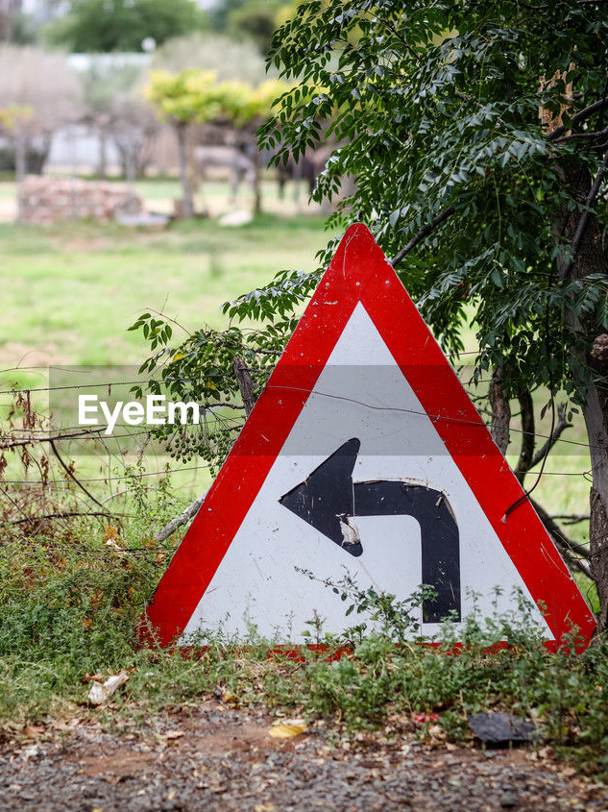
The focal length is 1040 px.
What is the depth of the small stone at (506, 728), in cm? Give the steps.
Edges: (471, 728), (535, 728)
Physical span: about 20.9 cm
Span in pixels = 535 - 471 = 64 px
Distance from the camera = focal length * physical span / span in pixels = 1040 * 20.9 / 64 = 339.6 cm
